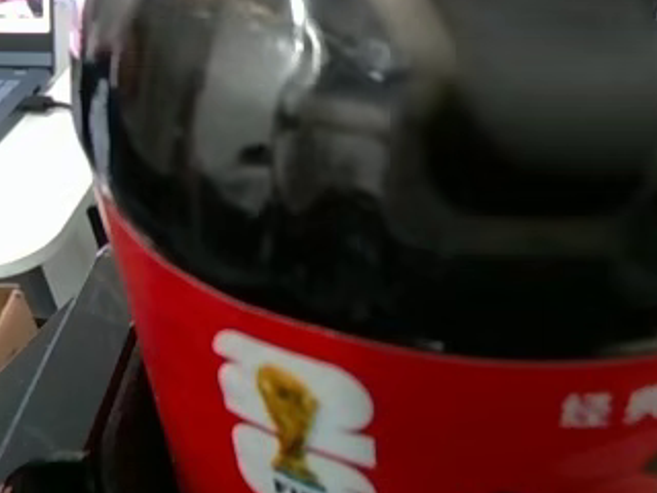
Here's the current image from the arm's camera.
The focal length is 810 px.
| point column 33, row 352 distance to camera | 6.9 centimetres |
| more distant of point column 23, row 142 / point column 109, row 475 | point column 23, row 142 |
| point column 76, row 311 range from camera | 7.2 centimetres |
| point column 571, row 479 depth | 5.3 centimetres |
| range point column 76, row 311 to point column 109, row 475 | 1.6 centimetres |
| Euclidean point column 23, row 142–point column 444, row 444 | 63.4 centimetres |
| distance from camera to point column 140, row 424 | 6.6 centimetres |
| lens-to-point column 444, row 444 distance | 5.2 centimetres |
